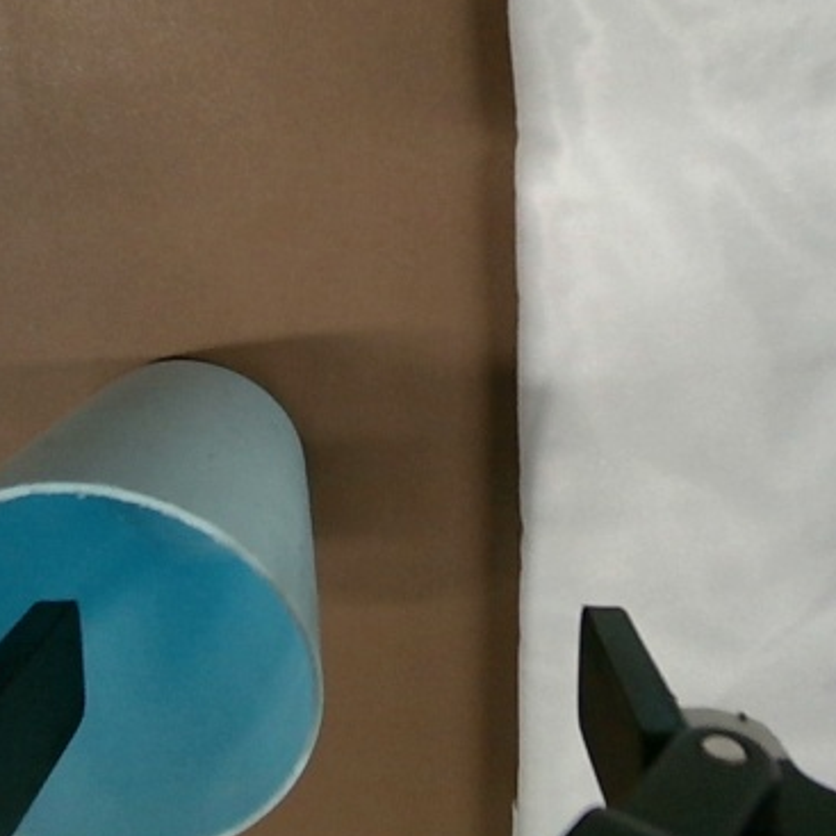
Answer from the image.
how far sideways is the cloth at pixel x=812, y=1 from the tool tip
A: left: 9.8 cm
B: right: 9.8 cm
B
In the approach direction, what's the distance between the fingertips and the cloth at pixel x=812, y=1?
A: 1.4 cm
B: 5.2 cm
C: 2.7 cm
C
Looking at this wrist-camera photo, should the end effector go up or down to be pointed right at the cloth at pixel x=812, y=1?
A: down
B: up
B
